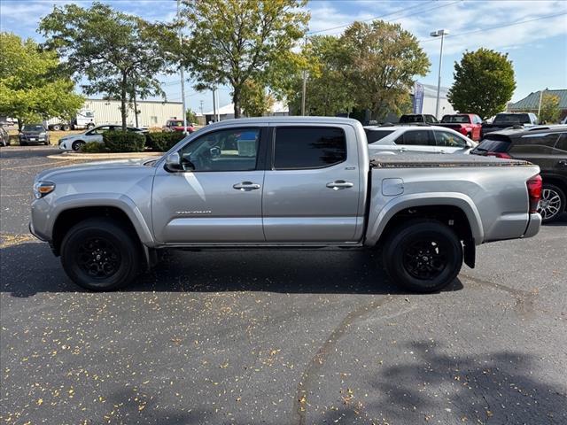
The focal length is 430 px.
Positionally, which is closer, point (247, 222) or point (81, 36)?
point (247, 222)

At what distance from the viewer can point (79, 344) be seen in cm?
364

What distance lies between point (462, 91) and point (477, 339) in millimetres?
37976

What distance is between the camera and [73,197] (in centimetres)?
446

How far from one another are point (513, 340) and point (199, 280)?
326cm

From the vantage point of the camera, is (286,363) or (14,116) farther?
(14,116)

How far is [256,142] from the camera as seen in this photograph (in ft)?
14.9

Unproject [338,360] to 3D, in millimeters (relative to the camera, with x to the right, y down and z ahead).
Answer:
(429, 1149, 3336)

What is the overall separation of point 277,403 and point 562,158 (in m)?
7.08

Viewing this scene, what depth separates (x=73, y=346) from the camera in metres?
3.62

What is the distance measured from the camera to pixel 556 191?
7.57 meters

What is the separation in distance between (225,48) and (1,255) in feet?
45.8

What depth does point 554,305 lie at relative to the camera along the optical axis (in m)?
4.30

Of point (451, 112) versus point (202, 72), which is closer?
point (202, 72)

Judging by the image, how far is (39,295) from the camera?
4.68m

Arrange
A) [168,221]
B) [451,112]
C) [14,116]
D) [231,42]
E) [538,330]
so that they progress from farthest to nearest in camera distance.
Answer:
[451,112]
[14,116]
[231,42]
[168,221]
[538,330]

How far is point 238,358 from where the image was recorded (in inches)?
134

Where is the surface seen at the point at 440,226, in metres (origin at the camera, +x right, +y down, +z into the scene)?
(1.64, 0.14, 4.49)

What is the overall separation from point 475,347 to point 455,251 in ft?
4.02

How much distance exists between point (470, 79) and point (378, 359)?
38790 millimetres

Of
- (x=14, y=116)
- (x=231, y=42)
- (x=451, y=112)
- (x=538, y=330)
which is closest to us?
(x=538, y=330)

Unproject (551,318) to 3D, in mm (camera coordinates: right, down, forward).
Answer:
(2501, 988, 4020)

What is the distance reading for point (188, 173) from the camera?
4.45 m
